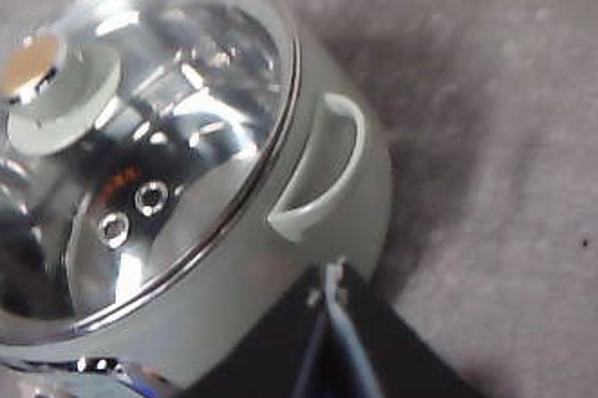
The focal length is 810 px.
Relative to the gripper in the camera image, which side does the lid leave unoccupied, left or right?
right
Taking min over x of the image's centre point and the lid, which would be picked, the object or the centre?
the object
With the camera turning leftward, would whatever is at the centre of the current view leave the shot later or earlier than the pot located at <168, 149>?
earlier
